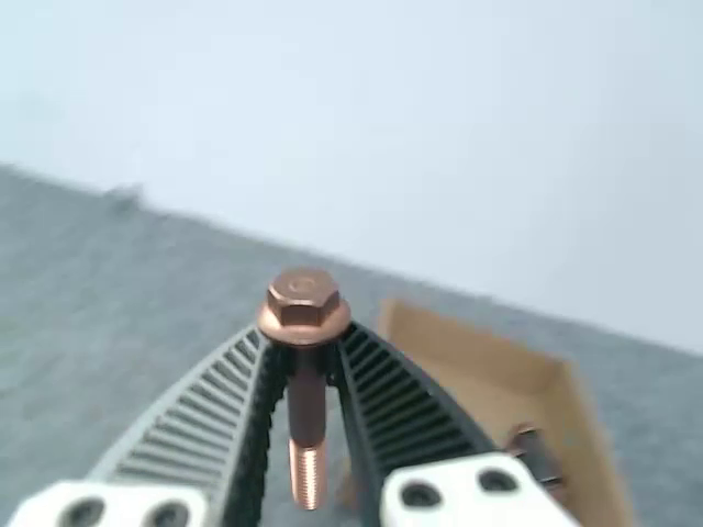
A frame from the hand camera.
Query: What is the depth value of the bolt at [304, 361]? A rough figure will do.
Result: 11cm from the camera.
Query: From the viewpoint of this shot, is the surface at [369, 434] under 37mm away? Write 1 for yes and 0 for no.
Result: 0
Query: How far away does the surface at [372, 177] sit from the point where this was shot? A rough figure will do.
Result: 45cm or so.
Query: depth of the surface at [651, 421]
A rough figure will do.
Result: It's about 42cm away.
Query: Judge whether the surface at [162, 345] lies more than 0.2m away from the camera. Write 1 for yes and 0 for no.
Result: 1
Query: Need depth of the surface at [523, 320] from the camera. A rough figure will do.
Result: Roughly 51cm.
